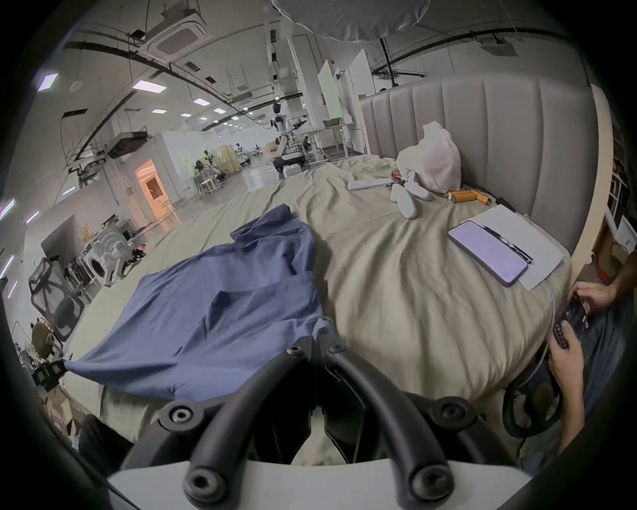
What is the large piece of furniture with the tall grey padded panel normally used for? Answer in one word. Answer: Sleeping
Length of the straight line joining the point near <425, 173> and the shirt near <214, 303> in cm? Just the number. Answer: 57.4
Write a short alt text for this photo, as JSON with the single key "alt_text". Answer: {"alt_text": "Wide-angle view from a gripper over a bed with a green sheet, a blue garment and small items, in a large bright room, with a person's hands holding a controller at the right."}
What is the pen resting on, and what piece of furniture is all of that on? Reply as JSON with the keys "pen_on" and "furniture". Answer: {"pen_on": "white paper", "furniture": "bed"}
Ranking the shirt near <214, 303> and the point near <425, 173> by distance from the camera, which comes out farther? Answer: point near <425, 173>
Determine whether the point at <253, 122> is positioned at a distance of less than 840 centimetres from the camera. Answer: Yes.
